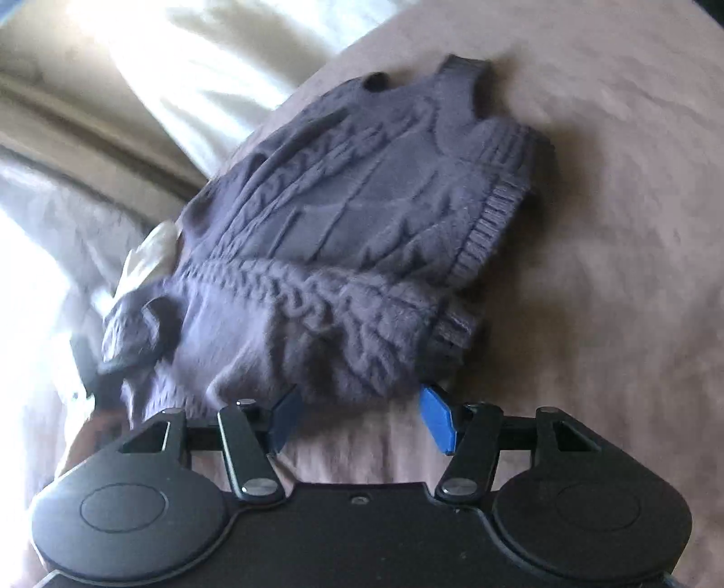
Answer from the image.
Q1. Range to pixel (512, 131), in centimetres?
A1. The camera is 16.5 centimetres from pixel (512, 131).

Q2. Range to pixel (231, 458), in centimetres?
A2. The camera is 6.5 centimetres from pixel (231, 458).

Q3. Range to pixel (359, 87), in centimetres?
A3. The camera is 29.9 centimetres from pixel (359, 87).

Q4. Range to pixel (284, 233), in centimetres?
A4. The camera is 30.6 centimetres from pixel (284, 233).

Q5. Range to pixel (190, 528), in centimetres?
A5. The camera is 4.2 centimetres from pixel (190, 528).

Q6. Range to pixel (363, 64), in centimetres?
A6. The camera is 36.6 centimetres from pixel (363, 64).

